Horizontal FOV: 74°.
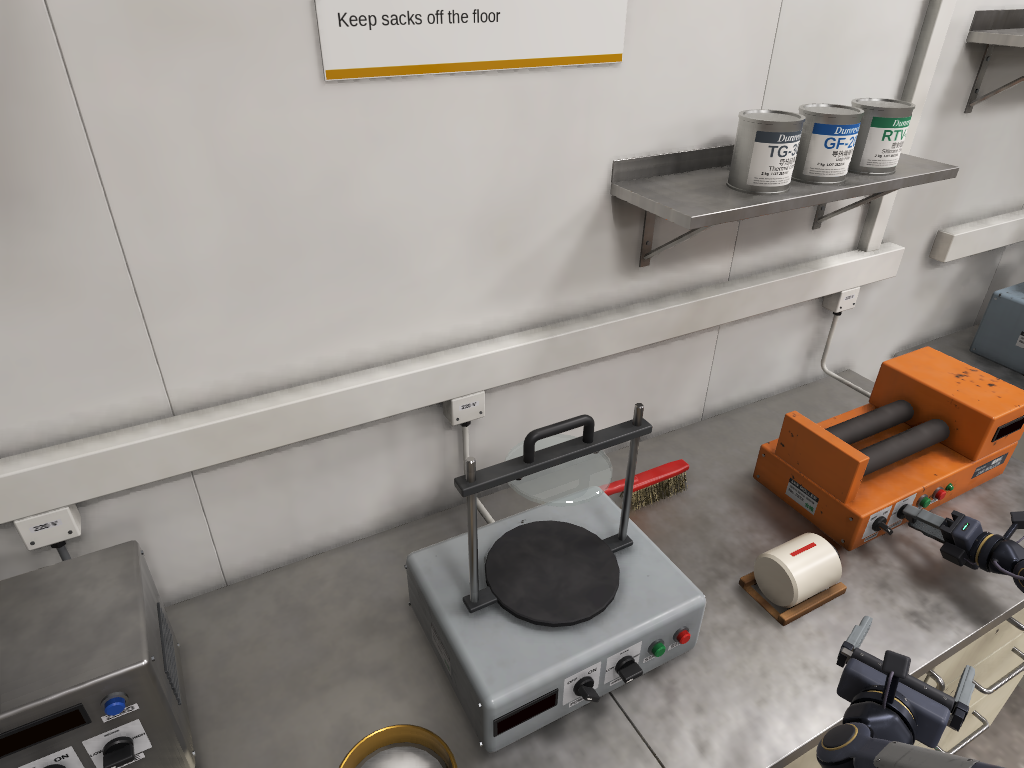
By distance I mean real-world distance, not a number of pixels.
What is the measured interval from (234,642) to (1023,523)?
4.614ft

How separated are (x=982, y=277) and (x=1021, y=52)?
67.6 centimetres

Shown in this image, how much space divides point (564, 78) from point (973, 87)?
115.1 centimetres

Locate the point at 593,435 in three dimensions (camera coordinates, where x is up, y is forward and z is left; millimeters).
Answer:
(-75, 985, -119)

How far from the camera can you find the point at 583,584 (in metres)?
1.069

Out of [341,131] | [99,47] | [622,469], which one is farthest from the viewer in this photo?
[622,469]

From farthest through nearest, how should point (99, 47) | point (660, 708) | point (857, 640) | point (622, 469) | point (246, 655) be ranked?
point (622, 469) > point (246, 655) > point (660, 708) > point (857, 640) > point (99, 47)

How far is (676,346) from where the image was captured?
153.9cm

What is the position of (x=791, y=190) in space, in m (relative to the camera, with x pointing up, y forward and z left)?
(0.345, 1.204, -0.498)

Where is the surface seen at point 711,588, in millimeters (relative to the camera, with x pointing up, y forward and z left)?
(-379, 1251, -370)

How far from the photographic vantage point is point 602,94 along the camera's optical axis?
1.142m

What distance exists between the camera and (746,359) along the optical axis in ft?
5.544

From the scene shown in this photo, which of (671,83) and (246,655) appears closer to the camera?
(246,655)

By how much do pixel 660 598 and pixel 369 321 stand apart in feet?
2.143

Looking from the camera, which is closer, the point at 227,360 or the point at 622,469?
the point at 227,360

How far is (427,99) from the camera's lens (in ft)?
3.301

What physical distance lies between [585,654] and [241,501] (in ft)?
2.105

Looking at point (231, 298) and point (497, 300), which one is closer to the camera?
point (231, 298)

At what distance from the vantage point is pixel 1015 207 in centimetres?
196.4

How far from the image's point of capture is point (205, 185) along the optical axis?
91.8 centimetres

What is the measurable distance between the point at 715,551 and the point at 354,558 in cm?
70.6

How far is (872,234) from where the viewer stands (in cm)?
164.4

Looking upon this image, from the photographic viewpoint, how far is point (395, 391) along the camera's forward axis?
1167mm
